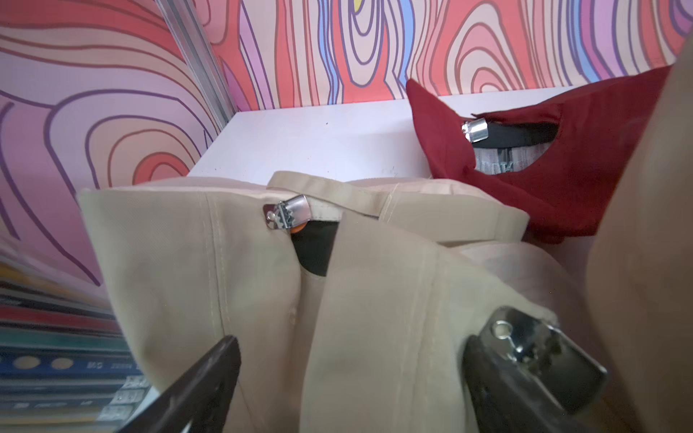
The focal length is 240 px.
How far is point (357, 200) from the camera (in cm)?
16.6
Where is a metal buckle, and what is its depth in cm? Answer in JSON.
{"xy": [287, 214], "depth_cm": 16.0}
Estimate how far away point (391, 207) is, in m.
0.149
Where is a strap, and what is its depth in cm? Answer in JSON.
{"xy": [347, 196], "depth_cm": 16.9}
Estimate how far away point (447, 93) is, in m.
0.426
